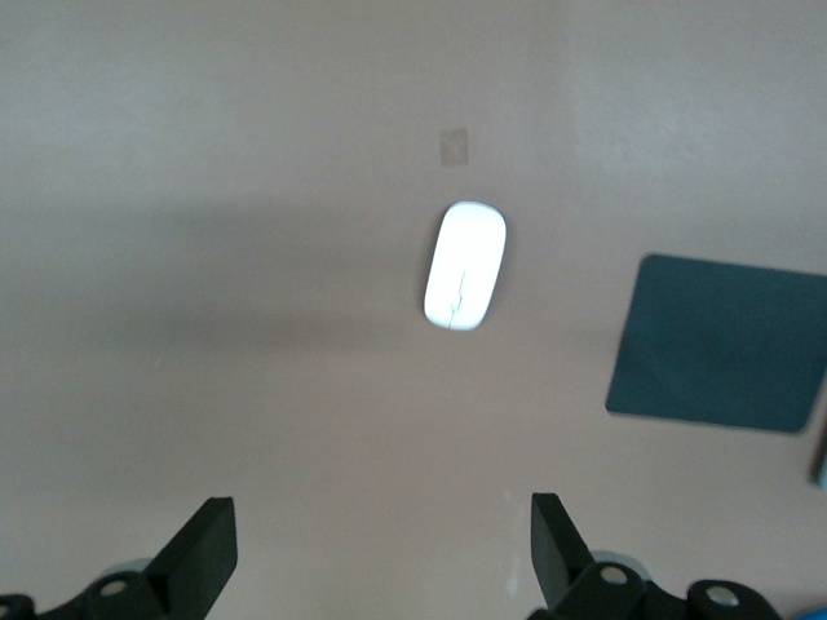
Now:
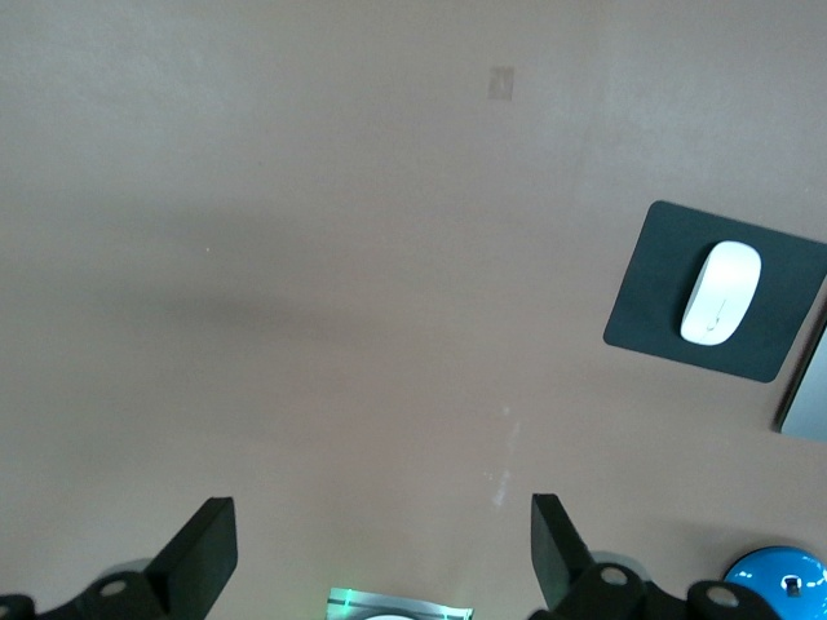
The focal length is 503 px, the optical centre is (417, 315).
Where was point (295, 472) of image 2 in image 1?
[287, 580]
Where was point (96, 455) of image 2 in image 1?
[70, 586]
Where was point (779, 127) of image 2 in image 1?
[777, 158]
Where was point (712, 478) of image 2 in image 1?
[747, 541]
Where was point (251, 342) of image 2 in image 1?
[219, 454]
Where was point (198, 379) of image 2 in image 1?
[168, 496]
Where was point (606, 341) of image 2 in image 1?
[610, 410]
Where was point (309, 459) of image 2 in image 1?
[300, 566]
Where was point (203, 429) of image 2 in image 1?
hidden
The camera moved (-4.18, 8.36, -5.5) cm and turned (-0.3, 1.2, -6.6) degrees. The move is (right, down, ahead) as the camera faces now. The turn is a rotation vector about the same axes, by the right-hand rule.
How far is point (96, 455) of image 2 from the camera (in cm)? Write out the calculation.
Same point in image 1: (70, 586)
Lens distortion: small
Corrected for the turn = (70, 586) rotated by (0.3, -1.2, 6.6) degrees = (26, 544)
Parallax in y = 544 − 455 = 89 px
Pixels from centre = 544 − 315 = 229 px
Depth = (focal length × move down − pixels from centre × move ahead) / parallax = (503 × 8.36 − 229 × (-5.5)) / 89 = (4205.08 − (-1259.5)) / 89 = 5464.58 / 89 = 61.4 cm
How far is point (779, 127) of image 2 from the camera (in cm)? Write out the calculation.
Same point in image 1: (777, 158)
Lens distortion: small
Corrected for the turn = (777, 158) rotated by (0.3, -1.2, 6.6) degrees = (777, 199)
Parallax in y = 199 − 127 = 72 px
Pixels from centre = 199 − 315 = -116 px
Depth = (focal length × move down − pixels from centre × move ahead) / parallax = (503 × 8.36 − (-116) × (-5.5)) / 72 = (4205.08 − 638) / 72 = 3567.08 / 72 = 49.5 cm
